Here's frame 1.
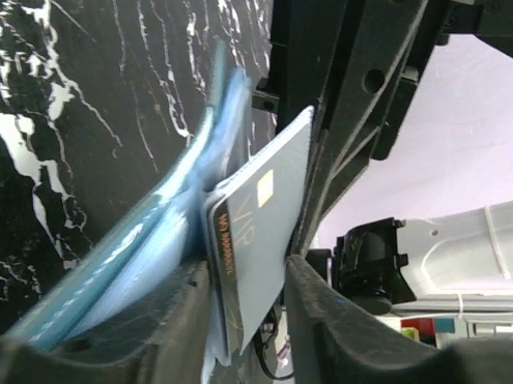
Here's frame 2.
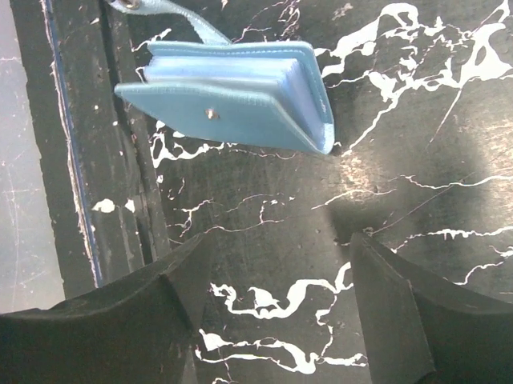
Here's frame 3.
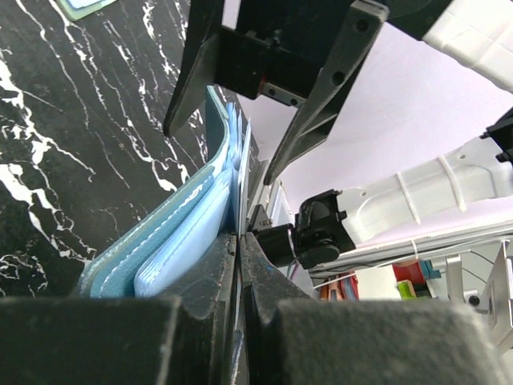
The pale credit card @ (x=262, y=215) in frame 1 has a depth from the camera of 145 mm.
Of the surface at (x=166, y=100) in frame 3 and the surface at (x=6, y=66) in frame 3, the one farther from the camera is the surface at (x=166, y=100) in frame 3.
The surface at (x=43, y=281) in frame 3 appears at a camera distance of 198 mm.
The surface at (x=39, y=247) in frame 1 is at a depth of 170 mm.
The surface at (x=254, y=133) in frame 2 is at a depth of 179 mm.
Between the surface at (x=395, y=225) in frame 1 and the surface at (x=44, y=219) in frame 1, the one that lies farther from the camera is the surface at (x=395, y=225) in frame 1.
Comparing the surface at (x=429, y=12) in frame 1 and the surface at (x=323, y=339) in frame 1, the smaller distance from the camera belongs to the surface at (x=323, y=339) in frame 1.
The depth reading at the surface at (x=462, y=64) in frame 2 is 174 mm.
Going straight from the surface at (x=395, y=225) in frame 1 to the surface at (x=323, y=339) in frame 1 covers 402 mm.
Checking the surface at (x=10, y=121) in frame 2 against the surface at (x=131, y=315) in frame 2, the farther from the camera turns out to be the surface at (x=10, y=121) in frame 2.
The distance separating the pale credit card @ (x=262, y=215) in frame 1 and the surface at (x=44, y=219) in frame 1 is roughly 91 mm.
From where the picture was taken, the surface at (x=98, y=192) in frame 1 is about 210 mm away.
